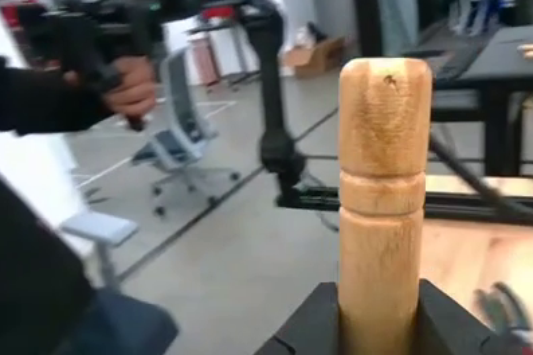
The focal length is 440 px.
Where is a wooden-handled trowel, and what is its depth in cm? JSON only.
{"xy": [383, 183], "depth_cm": 7.7}
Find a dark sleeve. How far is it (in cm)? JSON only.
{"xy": [44, 102], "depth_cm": 64.0}
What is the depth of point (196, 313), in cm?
204.7
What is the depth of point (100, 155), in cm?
450.7
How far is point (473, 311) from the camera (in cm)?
62.3
